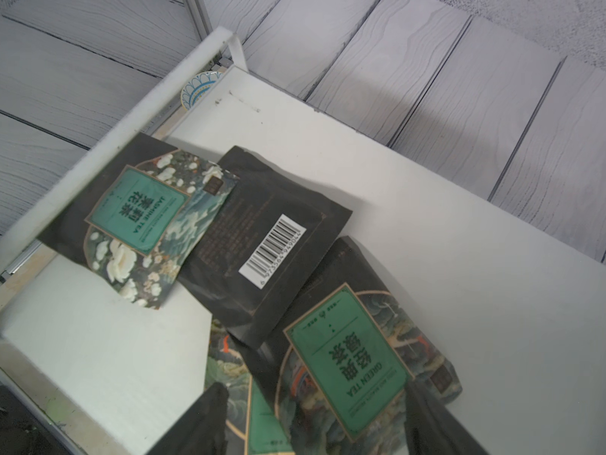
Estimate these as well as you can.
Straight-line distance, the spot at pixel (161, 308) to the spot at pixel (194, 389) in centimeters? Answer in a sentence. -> It's about 4.1 centimetres.
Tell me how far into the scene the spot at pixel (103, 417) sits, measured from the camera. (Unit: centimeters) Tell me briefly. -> Estimated at 11.8 centimetres.
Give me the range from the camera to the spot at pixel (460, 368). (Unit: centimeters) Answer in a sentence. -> I'd say 11.6 centimetres.
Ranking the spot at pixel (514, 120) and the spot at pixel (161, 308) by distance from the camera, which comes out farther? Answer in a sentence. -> The spot at pixel (514, 120) sits farther back.
